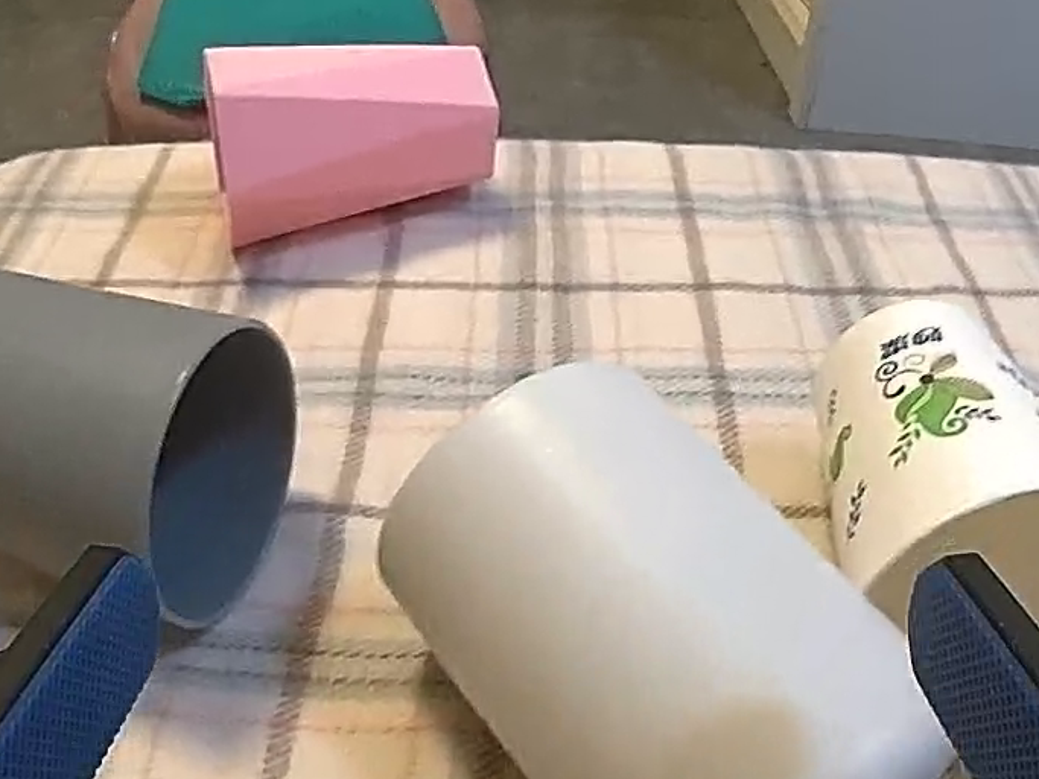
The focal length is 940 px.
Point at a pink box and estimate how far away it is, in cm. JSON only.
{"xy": [323, 136], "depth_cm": 29.9}
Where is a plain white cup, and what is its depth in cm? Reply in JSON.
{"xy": [720, 718], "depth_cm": 13.1}
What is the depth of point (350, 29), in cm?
56.3
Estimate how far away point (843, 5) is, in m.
1.300
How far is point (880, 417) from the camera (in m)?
0.203
